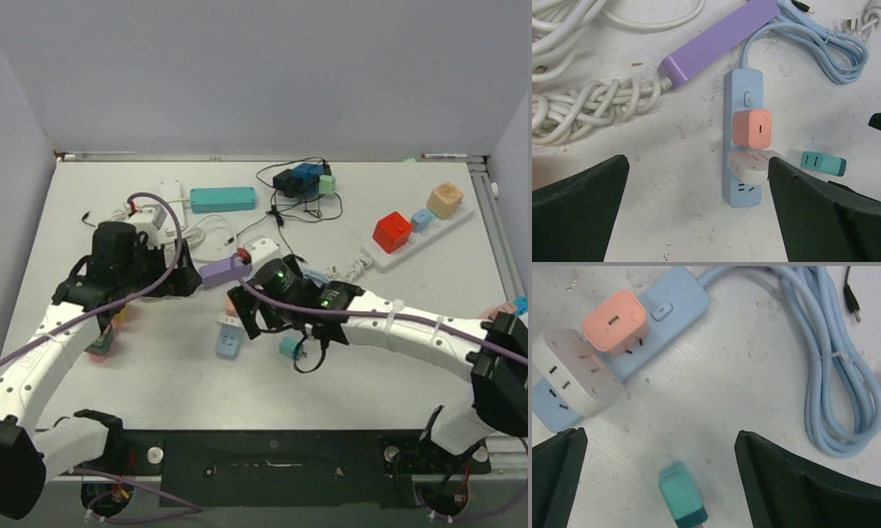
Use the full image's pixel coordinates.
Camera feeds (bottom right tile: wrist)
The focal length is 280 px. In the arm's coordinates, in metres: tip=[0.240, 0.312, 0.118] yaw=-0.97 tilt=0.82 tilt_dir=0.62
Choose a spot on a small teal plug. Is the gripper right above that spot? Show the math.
Small teal plug: at (681, 496)
Where the gripper would land: (662, 413)
Gap right in the picture ≈ 0.016 m
Gap up in the picture ≈ -0.062 m
Picture right, in the arm's axes = (cos(yaw), sin(yaw)) = (cos(-0.97), sin(-0.97)) = (0.565, -0.825)
Picture up, in the arm's axes = (-sin(yaw), cos(yaw)) = (0.825, 0.565)
Move = gap right · picture right + gap up · picture up = 0.016 · (0.565, -0.825) + (-0.062) · (0.825, 0.565) = (-0.042, -0.048) m
New position = tip + move = (0.240, 0.312) + (-0.042, -0.048) = (0.198, 0.264) m
Distance to move = √((-0.042)² + (-0.048)²) = 0.064 m
Lined up (within 0.02 m)? 0.064 ≥ 0.02, so no
